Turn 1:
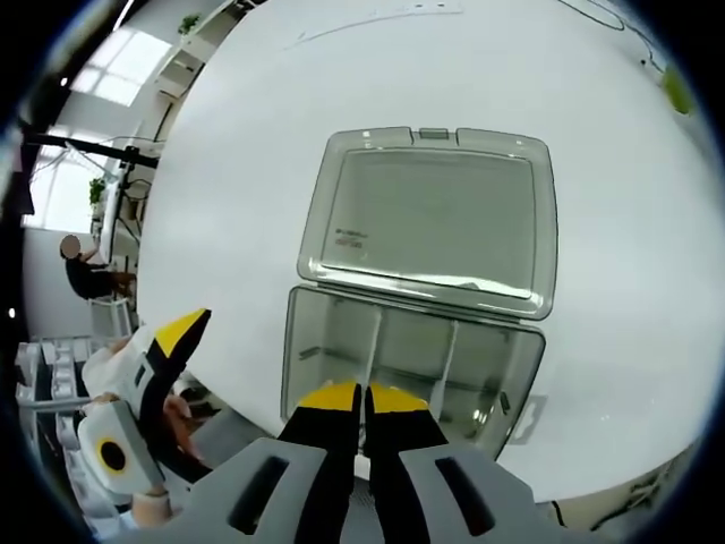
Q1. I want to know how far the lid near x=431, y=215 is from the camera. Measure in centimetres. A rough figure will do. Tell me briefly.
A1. 14cm.

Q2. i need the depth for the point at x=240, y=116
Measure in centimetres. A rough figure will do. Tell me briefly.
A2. 27cm from the camera.

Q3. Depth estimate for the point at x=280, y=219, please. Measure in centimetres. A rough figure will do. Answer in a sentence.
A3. The camera is 22cm from the point at x=280, y=219.

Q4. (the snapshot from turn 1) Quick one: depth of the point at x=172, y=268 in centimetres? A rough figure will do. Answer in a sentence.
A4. Its depth is about 33cm.

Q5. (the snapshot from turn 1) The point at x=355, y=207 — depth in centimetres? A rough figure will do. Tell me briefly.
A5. About 16cm.

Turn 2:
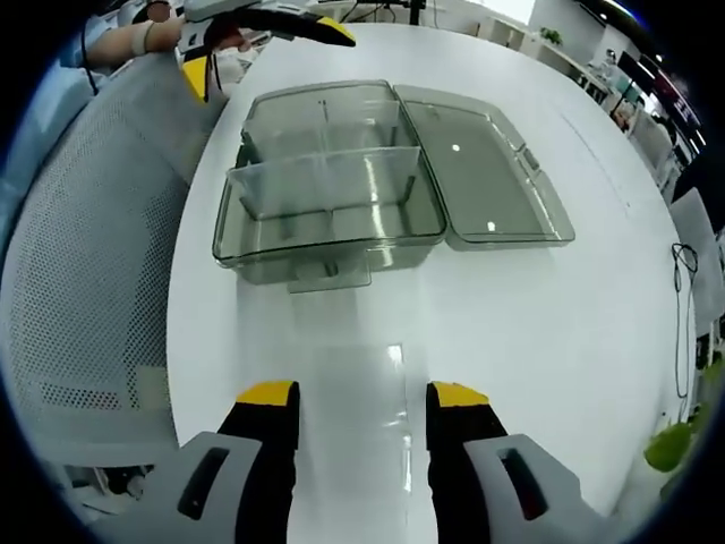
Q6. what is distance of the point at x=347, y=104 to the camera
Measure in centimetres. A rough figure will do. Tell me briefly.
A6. Depth: 17cm.

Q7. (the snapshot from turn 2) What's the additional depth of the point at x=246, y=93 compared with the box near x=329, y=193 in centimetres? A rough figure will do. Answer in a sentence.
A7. My estimate is 9cm.

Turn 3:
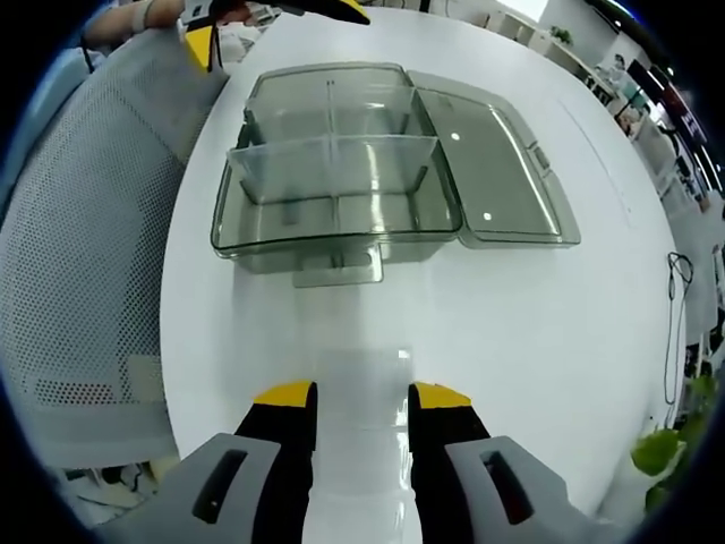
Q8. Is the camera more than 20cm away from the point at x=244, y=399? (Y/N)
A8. N.

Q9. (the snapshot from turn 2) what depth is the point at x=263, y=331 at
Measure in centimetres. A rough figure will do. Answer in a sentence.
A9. It's about 14cm away.

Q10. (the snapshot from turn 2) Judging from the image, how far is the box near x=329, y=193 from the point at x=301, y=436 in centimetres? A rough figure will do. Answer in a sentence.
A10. The distance is about 15cm.

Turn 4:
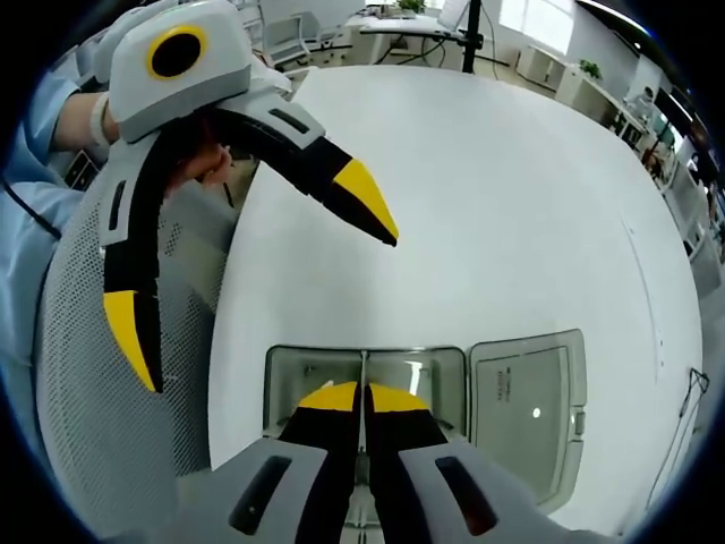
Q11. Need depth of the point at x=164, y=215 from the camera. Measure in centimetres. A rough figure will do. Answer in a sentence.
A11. The point at x=164, y=215 sits about 16cm away.

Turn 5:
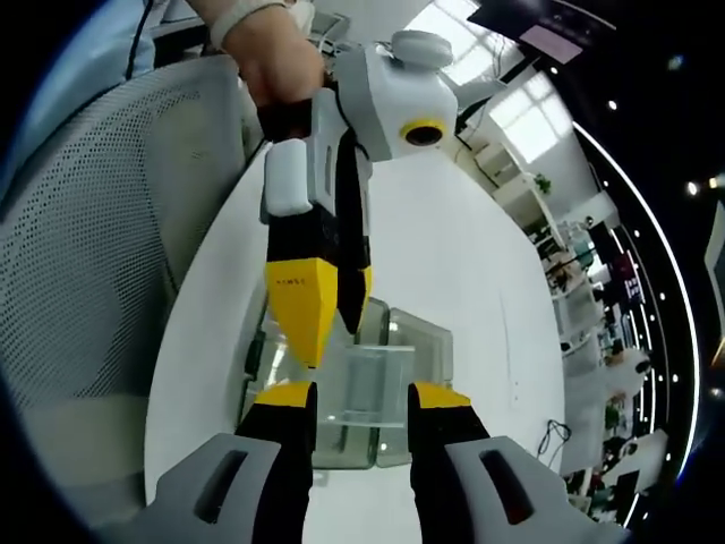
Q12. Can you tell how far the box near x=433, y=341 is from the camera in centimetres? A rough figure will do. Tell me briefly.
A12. 28cm or so.

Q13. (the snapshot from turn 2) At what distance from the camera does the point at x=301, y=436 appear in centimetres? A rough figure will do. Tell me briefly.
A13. Roughly 12cm.

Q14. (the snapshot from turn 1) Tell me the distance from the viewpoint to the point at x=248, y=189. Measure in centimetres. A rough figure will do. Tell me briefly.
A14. Roughly 24cm from the viewpoint.

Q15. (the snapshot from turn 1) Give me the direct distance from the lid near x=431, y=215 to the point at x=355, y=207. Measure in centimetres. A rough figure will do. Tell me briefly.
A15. Just about 5cm.

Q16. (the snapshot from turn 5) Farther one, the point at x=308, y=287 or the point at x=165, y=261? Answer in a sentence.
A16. That would be the point at x=165, y=261.

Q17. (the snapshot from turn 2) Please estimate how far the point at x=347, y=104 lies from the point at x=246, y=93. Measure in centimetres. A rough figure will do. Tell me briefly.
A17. ~20cm

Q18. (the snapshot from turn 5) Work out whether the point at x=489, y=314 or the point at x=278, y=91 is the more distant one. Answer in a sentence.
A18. The point at x=489, y=314 is further.

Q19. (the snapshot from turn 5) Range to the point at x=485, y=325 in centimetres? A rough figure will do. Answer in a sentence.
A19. It's 42cm away.

